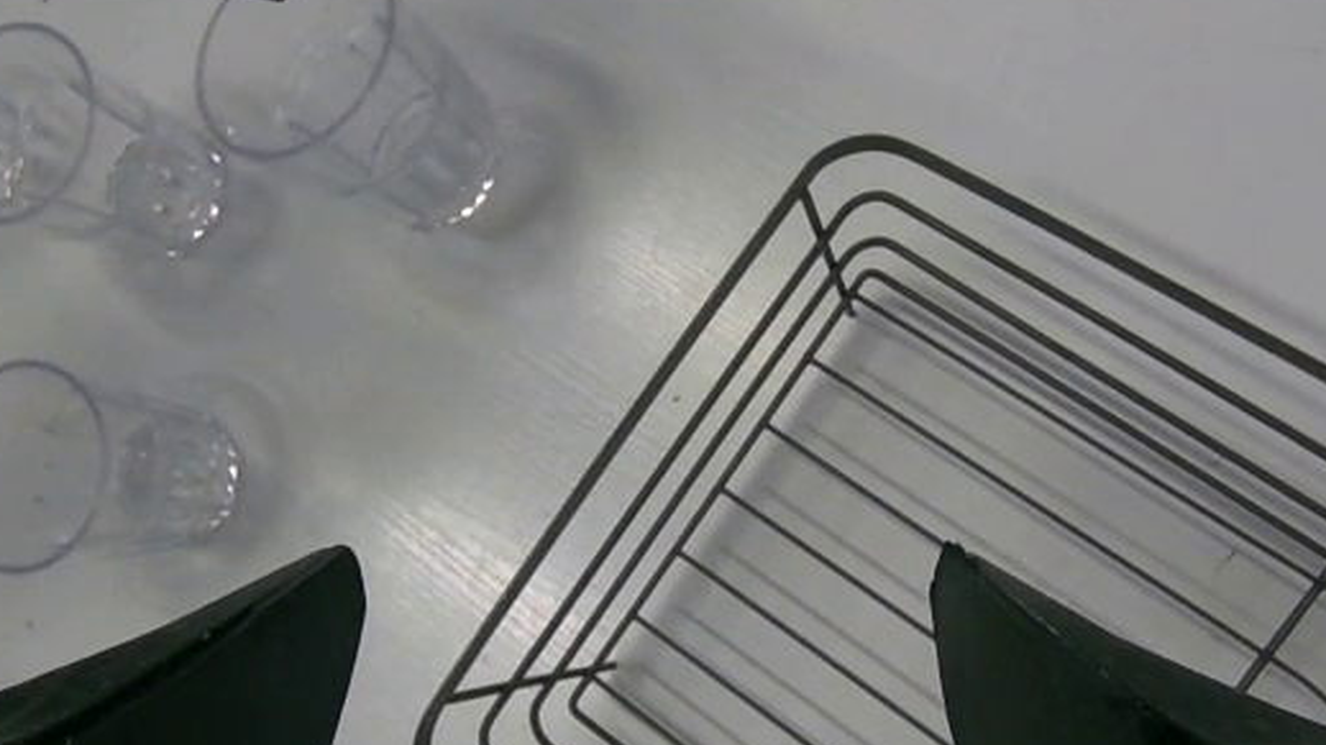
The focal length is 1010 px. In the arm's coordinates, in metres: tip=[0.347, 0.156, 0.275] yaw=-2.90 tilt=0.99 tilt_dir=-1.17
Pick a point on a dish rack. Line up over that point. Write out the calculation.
Dish rack: pixel (689, 728)
Going straight down, the gripper lands at: (821, 559)
Error right in the picture ≈ -0.054 m
Error up in the picture ≈ -0.069 m
Picture right, in the arm's axes = (cos(yaw), sin(yaw)) = (cos(-2.90), sin(-2.90)) = (-0.971, -0.239)
Picture up, in the arm's axes = (-sin(yaw), cos(yaw)) = (0.239, -0.971)
Move = error right × picture right + error up × picture up = -0.054 × (-0.971, -0.239) + (-0.069) × (0.239, -0.971) = (0.036, 0.080) m
Target = tip + move = (0.347, 0.156) + (0.036, 0.080) = (0.383, 0.236) m
Distance to move = √(0.036² + 0.080²) = 0.088 m
Lined up before the move (within 0.02 m)? 0.088 ≥ 0.02, so no
